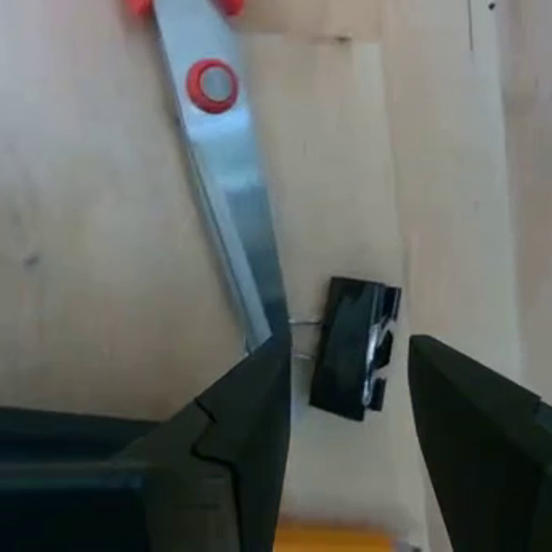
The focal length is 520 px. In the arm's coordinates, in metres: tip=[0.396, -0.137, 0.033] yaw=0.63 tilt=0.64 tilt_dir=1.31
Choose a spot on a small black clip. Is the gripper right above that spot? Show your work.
Small black clip: pixel (357, 347)
Where the gripper would land: (305, 349)
Gap right in the image ≈ 0.009 m
Gap up in the image ≈ 0.001 m
Image right, in the arm's axes = (cos(yaw), sin(yaw)) = (cos(0.63), sin(0.63)) = (0.808, 0.589)
Image up, in the arm's axes = (-sin(yaw), cos(yaw)) = (-0.589, 0.808)
Move = gap right × image right + gap up × image up = 0.009 × (0.808, 0.589) + 0.001 × (-0.589, 0.808) = (0.007, 0.006) m
Target = tip + move = (0.396, -0.137) + (0.007, 0.006) = (0.403, -0.131) m
Distance to move = √(0.007² + 0.006²) = 0.009 m
Lined up (within 0.02 m)? 0.009 < 0.02, so yes
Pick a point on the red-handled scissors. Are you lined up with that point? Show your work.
Red-handled scissors: pixel (222, 167)
Where the gripper would land: (305, 349)
Gap right in the image ≈ -0.024 m
Gap up in the image ≈ 0.041 m
Image right, in the arm's axes = (cos(yaw), sin(yaw)) = (cos(0.63), sin(0.63)) = (0.808, 0.589)
Image up, in the arm's axes = (-sin(yaw), cos(yaw)) = (-0.589, 0.808)
Move = gap right × image right + gap up × image up = -0.024 × (0.808, 0.589) + 0.041 × (-0.589, 0.808) = (-0.044, 0.019) m
Target = tip + move = (0.396, -0.137) + (-0.044, 0.019) = (0.352, -0.118) m
Distance to move = √((-0.044)² + 0.019²) = 0.048 m
Lined up (within 0.02 m)? 0.048 ≥ 0.02, so no
